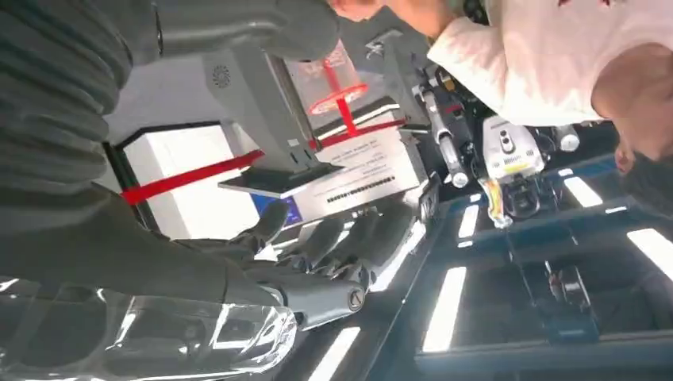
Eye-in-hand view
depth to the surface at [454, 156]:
2.02 meters
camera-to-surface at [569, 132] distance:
1.79 meters
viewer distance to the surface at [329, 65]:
0.45 meters
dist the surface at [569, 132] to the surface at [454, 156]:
0.59 meters
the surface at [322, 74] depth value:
0.45 meters
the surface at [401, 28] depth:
3.32 meters
